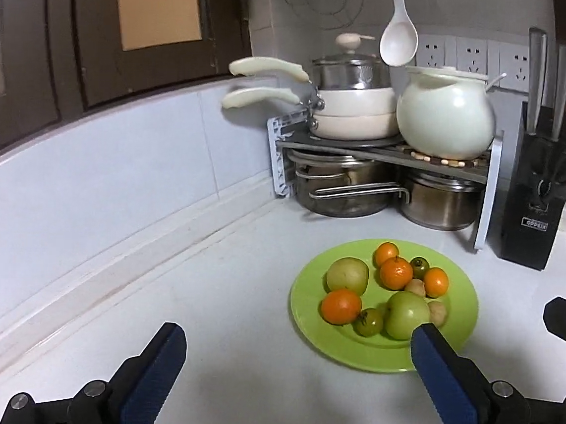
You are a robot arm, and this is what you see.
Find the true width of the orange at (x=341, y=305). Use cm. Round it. 4 cm.
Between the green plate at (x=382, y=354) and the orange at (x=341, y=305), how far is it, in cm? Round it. 7 cm.
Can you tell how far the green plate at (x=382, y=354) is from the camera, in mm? 268 mm.
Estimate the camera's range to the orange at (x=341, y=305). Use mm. 299 mm.
